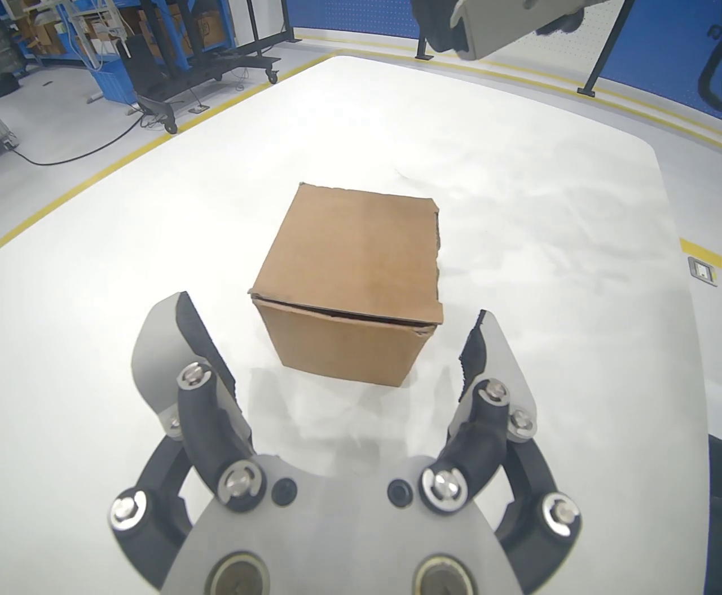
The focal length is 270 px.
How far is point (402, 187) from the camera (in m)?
0.29
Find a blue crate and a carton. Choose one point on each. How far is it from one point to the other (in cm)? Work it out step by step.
Blue crate: pixel (114, 81), depth ≈ 186.4 cm
Carton: pixel (344, 294), depth ≈ 11.0 cm
Gap in the image plane ≈ 244.6 cm
Depth gap = 186.4 − 11.0 = 175.4 cm
Distance = √(gap in the image plane² + depth gap²) = √(244.6² + 175.4²) = 301.0 cm
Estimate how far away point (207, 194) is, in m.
0.28
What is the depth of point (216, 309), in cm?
19.9
